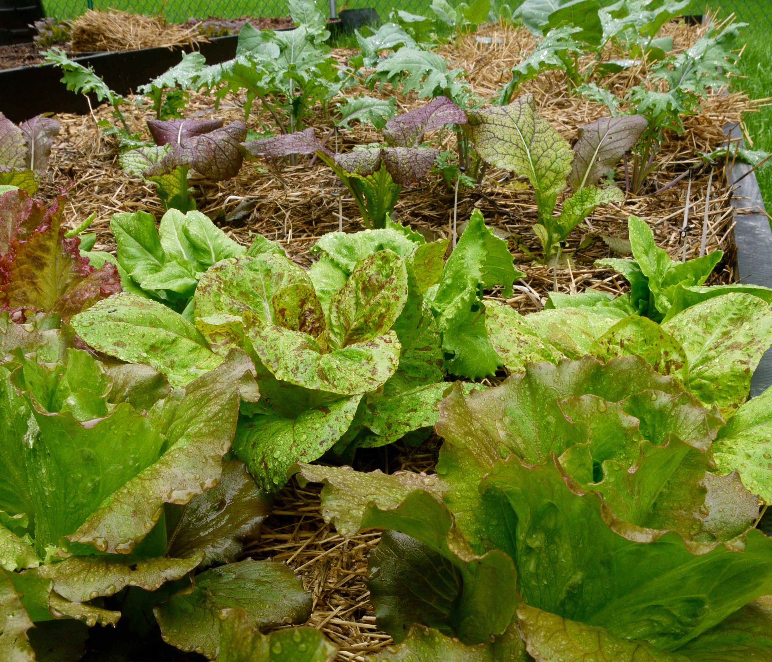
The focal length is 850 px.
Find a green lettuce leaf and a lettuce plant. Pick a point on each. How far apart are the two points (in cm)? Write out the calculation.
Green lettuce leaf: pixel (426, 528), depth: about 49.1 cm
Lettuce plant: pixel (325, 336), depth: about 65.6 cm
Gap in the image plane: about 13.0 cm
Depth gap = 65.6 - 49.1 = 16.5 cm
Straight-line distance = sqrt(gap in the image plane^2 + depth gap^2) = sqrt(13.0^2 + 16.5^2) = 21.0 cm
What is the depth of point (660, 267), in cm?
76.9
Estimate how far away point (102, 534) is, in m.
0.476
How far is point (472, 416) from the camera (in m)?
0.527
